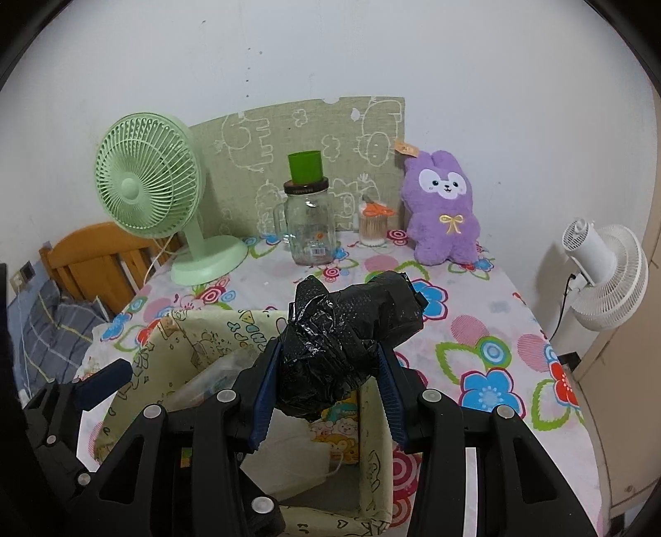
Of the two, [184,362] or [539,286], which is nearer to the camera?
[184,362]

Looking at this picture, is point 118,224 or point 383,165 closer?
point 118,224

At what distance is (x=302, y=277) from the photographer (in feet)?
1.343

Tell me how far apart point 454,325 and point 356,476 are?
0.218 m

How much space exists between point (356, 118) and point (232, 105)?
0.251 m

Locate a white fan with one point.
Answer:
(603, 272)

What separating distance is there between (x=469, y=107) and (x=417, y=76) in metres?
0.122

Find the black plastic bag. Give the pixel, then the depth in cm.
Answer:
[351, 330], 10.5 cm

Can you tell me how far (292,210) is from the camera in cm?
38.7

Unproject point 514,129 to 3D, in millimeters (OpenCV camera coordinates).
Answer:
(402, -333, 360)

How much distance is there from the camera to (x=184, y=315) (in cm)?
20.2

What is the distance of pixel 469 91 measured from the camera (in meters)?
0.337

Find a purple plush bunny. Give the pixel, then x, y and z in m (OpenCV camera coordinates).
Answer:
(444, 206), at (0.191, -0.126, 0.374)

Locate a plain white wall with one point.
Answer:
(330, 49)

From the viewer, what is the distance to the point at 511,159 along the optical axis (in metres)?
0.403

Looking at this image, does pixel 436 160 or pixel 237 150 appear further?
pixel 237 150

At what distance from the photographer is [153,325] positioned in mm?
337

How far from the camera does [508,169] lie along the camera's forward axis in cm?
41.8

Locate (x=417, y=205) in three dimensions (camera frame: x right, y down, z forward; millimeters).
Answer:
(150, -132, 398)

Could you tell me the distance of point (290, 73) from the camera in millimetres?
354

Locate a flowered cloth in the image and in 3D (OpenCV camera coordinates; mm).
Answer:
[488, 330], at (203, 60, 275)

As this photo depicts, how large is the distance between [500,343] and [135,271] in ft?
2.894
